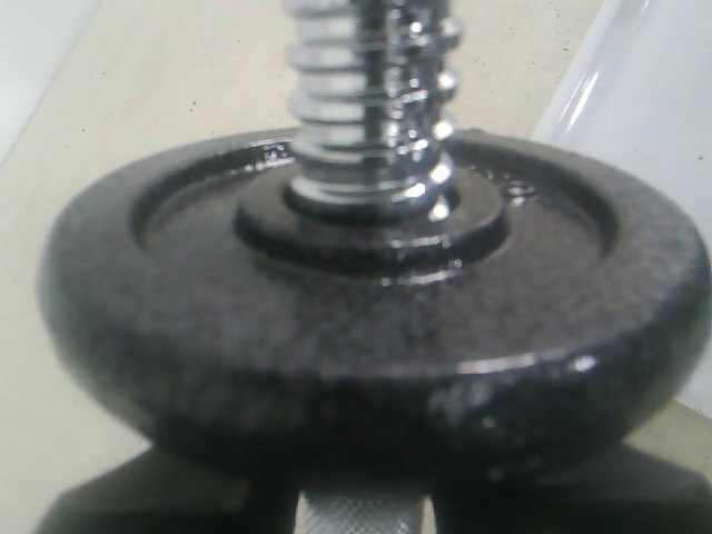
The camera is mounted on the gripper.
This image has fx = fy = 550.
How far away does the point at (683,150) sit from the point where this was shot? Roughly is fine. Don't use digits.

two hundred twenty-nine millimetres

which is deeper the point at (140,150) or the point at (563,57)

the point at (140,150)

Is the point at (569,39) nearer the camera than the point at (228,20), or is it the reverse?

the point at (569,39)

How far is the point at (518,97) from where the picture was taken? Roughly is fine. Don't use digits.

two hundred seventy-three millimetres

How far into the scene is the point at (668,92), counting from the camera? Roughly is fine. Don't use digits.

two hundred thirty-nine millimetres

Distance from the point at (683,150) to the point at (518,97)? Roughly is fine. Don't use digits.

seventy-eight millimetres

